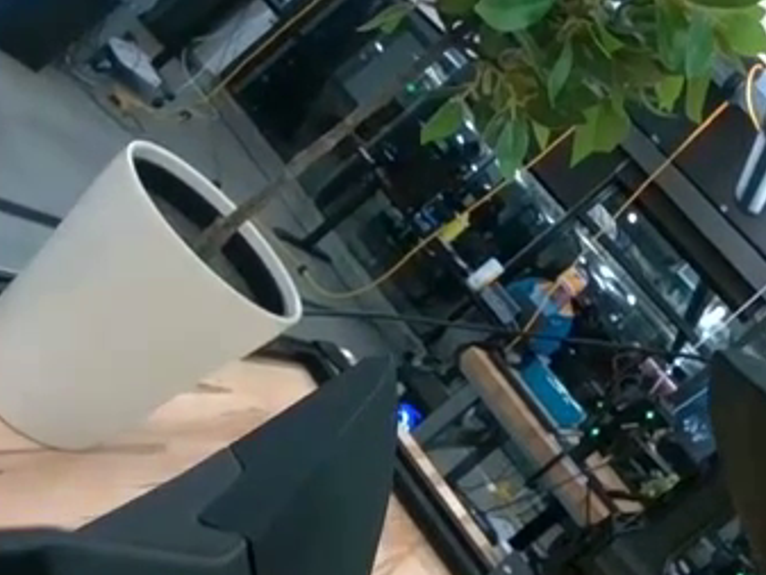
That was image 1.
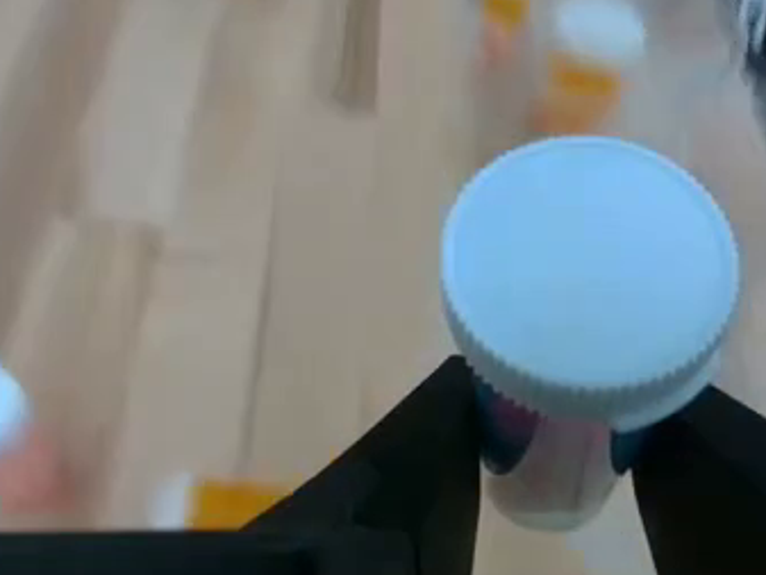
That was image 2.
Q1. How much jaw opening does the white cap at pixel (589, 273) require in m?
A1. 0.025 meters.

